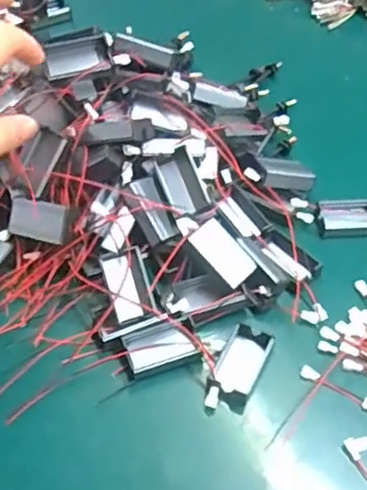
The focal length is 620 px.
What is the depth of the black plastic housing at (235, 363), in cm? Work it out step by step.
Opposite edges: (251, 328), (210, 413)
Physical size ~ 6.6 cm
Size in the image = sqrt((251 - 210)**2 + (413 - 328)**2) = 94 px
Distance from the camera = focal length * physical size / size in the image = 620 * 6.6 / 94 = 43.5 cm
